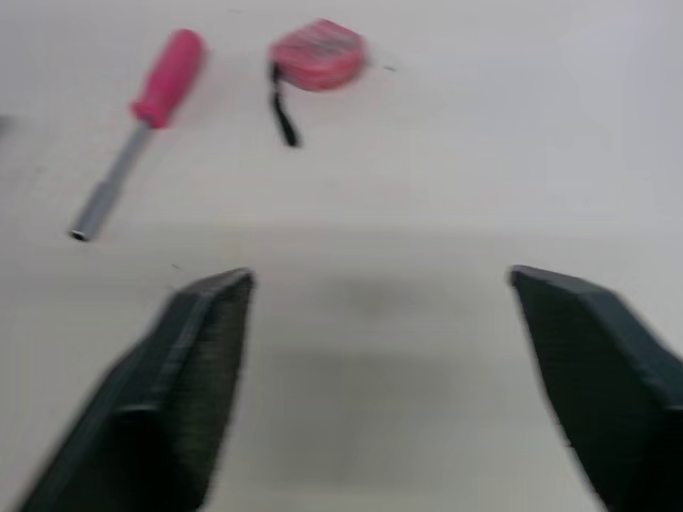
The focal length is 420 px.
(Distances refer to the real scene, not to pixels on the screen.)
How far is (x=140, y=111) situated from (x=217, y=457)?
0.23 metres

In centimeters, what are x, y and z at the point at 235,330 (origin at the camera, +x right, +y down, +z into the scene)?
(-2.1, 1.4, 8.4)

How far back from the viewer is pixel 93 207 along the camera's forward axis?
0.22 metres

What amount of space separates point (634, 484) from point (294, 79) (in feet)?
0.89

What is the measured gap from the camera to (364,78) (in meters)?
0.28

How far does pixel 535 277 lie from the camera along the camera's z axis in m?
0.09

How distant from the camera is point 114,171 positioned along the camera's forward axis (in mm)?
232

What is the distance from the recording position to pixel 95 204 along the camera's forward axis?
218mm

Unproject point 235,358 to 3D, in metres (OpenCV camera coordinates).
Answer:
(-0.021, 0.020, 0.084)

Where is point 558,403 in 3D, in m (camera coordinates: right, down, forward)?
(0.041, 0.027, 0.079)

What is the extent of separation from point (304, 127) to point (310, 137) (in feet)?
0.03

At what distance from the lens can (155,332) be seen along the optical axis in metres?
0.07

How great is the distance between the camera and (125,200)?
220mm

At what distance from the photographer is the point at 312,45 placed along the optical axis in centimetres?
27.9

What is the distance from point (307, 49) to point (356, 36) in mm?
37

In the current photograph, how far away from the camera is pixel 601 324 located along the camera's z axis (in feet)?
0.22
